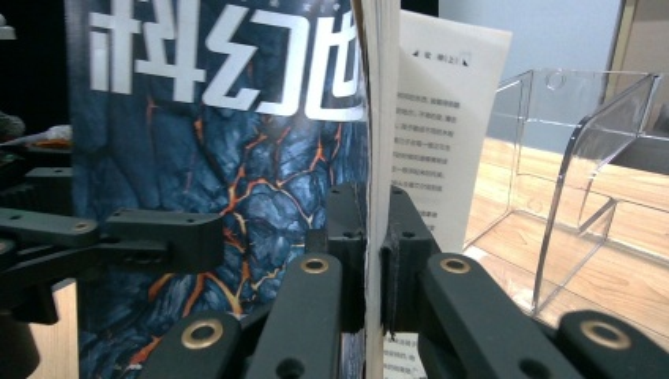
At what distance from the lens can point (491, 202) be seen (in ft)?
1.209

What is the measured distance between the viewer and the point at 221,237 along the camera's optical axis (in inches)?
5.24

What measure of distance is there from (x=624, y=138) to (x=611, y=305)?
11.8cm

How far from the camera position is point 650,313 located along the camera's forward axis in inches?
9.16

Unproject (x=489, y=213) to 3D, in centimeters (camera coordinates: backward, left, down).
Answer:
(-35.4, -16.2, 2.6)

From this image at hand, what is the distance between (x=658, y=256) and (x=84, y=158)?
1.287ft

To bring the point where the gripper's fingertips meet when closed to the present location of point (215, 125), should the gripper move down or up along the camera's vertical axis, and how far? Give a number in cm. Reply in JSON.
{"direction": "up", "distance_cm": 3.5}

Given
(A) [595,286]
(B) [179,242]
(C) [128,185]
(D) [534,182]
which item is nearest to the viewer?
(B) [179,242]

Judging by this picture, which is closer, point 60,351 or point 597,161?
point 597,161

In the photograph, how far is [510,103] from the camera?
0.285 m

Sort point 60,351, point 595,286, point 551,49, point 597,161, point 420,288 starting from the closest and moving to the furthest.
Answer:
point 420,288 < point 597,161 < point 595,286 < point 60,351 < point 551,49

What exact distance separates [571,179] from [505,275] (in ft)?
0.380

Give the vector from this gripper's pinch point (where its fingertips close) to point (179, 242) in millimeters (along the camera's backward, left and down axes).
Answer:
(-12, 65, 13)

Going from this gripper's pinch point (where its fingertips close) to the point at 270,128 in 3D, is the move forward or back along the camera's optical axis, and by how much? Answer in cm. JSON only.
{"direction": "forward", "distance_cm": 4.6}

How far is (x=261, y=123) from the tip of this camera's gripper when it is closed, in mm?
72

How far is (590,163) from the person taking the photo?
0.684 ft

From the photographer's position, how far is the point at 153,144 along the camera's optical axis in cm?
14.8

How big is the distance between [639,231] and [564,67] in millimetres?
1215

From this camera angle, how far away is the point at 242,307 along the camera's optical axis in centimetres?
16.4

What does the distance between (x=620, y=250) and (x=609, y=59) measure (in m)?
1.207

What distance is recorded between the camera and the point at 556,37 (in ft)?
4.039

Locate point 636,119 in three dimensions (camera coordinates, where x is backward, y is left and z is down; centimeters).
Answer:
(-23.9, -21.3, -4.9)

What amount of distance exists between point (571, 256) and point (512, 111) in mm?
131

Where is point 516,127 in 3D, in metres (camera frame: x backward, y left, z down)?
(-0.305, -0.164, -0.055)

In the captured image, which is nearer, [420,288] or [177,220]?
[420,288]

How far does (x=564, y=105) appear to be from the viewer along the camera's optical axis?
0.932ft

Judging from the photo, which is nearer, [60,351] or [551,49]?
[60,351]
